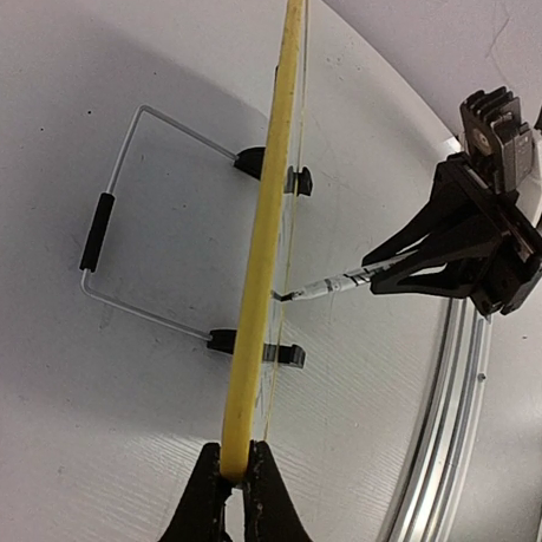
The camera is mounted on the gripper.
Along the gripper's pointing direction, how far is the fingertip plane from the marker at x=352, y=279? About 0.134 meters.
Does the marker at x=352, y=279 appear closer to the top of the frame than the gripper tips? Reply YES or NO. YES.
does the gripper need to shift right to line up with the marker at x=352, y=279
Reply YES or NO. YES
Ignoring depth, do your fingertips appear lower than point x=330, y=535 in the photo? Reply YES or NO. NO.
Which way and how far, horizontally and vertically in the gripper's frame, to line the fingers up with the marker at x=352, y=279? 0.064 meters right and 0.024 meters down.
